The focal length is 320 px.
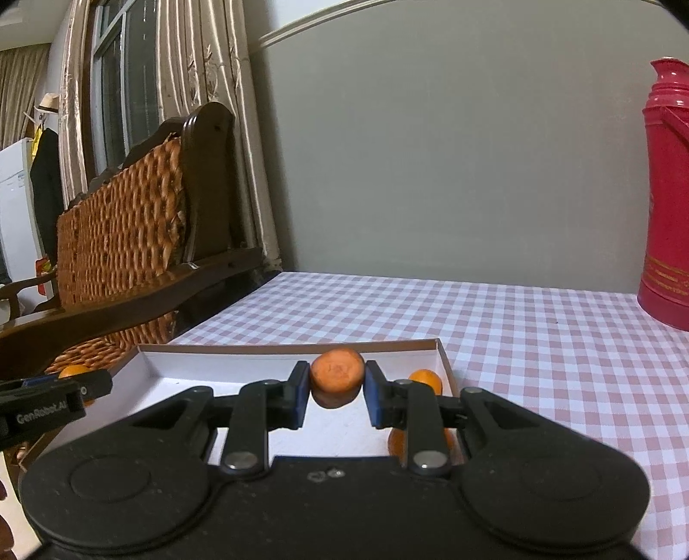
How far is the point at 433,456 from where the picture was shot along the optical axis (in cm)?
5.7

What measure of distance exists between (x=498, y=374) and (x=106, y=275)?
1.031 meters

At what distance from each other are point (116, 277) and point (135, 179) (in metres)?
0.280

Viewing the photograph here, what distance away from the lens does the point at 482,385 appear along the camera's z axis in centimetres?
26.4

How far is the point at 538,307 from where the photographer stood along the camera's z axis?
1.240ft

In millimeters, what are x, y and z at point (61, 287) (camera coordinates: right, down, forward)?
(-1514, -27, 1284)

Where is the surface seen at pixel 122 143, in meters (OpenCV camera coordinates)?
(-1.280, -0.889, 1.461)

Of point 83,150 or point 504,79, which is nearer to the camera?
point 504,79

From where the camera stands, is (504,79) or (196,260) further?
(196,260)

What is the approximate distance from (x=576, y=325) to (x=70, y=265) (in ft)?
5.815

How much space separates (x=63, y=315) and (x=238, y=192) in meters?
0.447

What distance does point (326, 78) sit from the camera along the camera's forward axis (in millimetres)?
529

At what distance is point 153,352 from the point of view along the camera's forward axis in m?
0.321

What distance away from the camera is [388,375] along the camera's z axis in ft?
0.917

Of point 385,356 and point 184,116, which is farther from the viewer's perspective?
point 184,116

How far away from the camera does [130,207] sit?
0.690m

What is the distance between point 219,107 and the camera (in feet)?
1.865

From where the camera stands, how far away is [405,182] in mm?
534

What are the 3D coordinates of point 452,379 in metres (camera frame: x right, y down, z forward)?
(0.085, 0.064, 0.220)

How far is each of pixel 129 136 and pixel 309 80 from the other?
43.54 inches

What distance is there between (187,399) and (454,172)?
0.519 m

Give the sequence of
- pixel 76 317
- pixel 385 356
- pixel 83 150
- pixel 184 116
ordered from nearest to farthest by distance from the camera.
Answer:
1. pixel 385 356
2. pixel 76 317
3. pixel 184 116
4. pixel 83 150

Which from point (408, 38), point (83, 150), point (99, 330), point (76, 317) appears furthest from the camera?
point (83, 150)
